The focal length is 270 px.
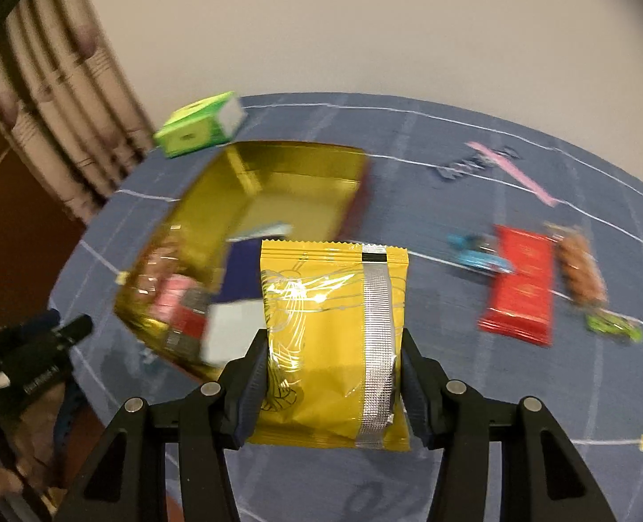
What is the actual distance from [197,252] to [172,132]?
0.25 m

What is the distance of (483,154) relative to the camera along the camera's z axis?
0.28 metres

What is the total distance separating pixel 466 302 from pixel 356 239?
0.366 ft

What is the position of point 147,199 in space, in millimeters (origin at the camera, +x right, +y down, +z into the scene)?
(-276, -97, 362)

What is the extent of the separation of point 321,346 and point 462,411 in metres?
0.06

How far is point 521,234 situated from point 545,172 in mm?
142

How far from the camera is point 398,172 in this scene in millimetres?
282

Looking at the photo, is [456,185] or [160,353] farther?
[456,185]

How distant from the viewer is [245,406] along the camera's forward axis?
7.3 centimetres

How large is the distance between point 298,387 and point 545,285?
20.7 cm

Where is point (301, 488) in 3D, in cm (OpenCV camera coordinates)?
(-1.6, 15.9, 14.2)

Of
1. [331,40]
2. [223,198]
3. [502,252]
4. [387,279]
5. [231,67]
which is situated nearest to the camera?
[387,279]

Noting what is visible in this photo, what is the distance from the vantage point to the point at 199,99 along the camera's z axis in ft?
1.84

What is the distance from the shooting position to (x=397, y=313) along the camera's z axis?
109 millimetres

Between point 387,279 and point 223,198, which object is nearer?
point 387,279

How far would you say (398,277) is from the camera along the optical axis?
120mm

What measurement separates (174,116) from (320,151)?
0.32 metres

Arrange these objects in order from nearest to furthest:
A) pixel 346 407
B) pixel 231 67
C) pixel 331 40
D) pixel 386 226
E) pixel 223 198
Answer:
pixel 346 407 → pixel 386 226 → pixel 223 198 → pixel 331 40 → pixel 231 67

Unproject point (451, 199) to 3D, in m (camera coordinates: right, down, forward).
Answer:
(0.131, -0.063, 0.250)

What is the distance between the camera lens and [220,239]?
27.8cm

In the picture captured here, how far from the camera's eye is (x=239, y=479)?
149 mm

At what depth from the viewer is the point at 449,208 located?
0.801 ft

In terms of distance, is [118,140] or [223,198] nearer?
[223,198]
